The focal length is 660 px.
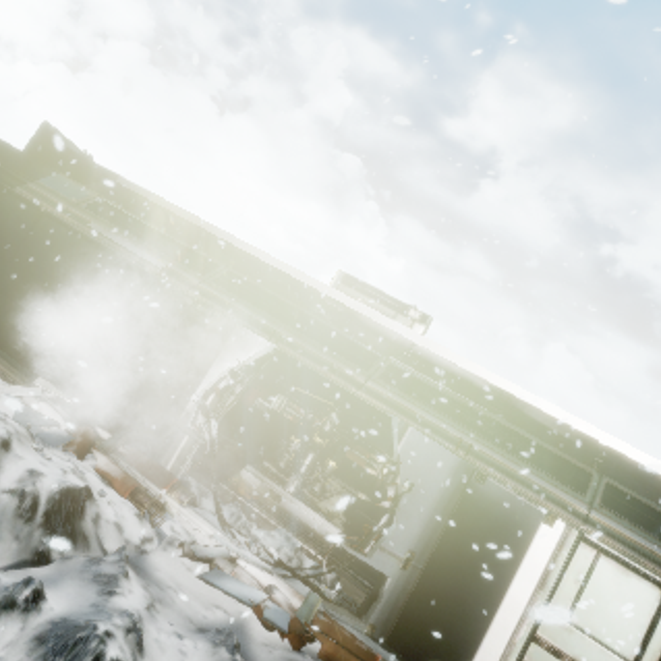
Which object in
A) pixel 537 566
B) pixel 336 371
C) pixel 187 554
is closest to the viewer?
pixel 187 554

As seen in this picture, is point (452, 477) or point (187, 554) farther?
point (452, 477)

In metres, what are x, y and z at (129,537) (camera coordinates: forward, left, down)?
(8.59, 2.58, 2.57)

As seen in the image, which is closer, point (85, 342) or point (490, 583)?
point (490, 583)

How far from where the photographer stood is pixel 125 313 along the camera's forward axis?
464 inches

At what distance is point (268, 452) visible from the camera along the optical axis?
19.5 metres

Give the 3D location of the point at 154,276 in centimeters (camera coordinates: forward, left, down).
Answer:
(1182, 325, -100)

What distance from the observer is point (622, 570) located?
950 cm

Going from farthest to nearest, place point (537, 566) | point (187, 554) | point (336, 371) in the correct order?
point (336, 371)
point (537, 566)
point (187, 554)

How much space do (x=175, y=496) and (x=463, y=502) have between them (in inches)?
165

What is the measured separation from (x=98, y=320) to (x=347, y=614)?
20.8 feet

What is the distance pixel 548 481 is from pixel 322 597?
3.68 metres

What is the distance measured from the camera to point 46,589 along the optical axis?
6415 millimetres

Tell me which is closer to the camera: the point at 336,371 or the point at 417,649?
the point at 417,649

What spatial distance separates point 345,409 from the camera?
61.0ft

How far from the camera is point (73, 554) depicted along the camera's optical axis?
298 inches

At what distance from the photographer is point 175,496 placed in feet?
33.2

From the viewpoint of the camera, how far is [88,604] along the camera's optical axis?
6.47m

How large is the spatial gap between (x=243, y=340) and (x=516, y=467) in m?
4.51

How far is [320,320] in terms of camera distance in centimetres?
1222

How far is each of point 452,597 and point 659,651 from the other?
246 centimetres

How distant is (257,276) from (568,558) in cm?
752

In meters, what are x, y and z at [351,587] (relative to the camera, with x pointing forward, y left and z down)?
(14.12, -0.31, 4.99)
